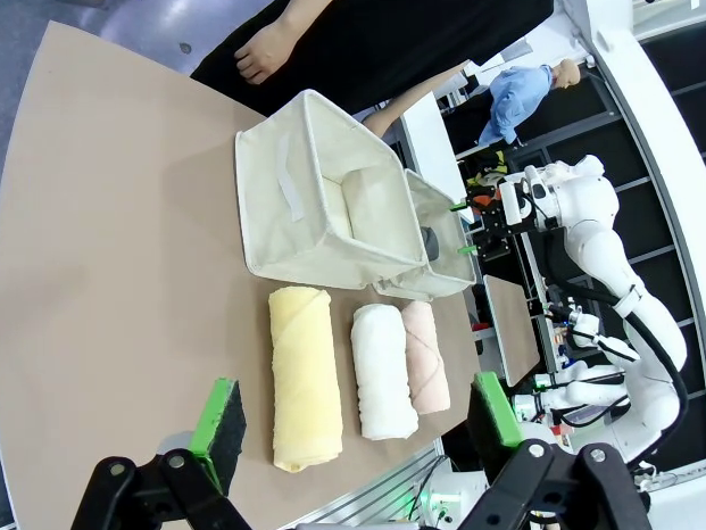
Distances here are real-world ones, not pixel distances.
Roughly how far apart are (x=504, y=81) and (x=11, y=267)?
237.1 centimetres

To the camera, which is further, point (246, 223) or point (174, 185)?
point (246, 223)

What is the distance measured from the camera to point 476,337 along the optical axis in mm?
2055

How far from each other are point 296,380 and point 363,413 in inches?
7.28

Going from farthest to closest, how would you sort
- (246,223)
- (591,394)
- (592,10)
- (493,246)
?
1. (592,10)
2. (591,394)
3. (493,246)
4. (246,223)

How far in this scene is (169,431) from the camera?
0.34 meters

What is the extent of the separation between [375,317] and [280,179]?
251mm

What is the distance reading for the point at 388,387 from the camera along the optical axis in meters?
0.58

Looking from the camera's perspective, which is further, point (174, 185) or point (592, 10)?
point (592, 10)

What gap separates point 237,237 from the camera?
513 millimetres

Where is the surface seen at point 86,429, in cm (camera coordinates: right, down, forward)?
(-22.2, 13.7, 27.6)

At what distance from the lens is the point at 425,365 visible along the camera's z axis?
73.5 centimetres

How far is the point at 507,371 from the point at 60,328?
2003mm

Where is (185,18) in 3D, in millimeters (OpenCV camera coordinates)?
(-861, -1279, 1752)

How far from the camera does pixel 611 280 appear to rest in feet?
2.15

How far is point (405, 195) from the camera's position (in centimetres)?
71.4

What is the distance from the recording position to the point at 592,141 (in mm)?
3666

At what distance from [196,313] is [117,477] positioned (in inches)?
14.02

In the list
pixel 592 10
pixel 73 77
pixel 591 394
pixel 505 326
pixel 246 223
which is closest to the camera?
pixel 73 77

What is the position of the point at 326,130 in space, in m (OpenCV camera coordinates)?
(-0.039, -0.204, 0.602)

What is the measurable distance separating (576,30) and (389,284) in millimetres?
4354

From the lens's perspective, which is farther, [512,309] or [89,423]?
[512,309]

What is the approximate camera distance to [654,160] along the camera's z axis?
3.12 m
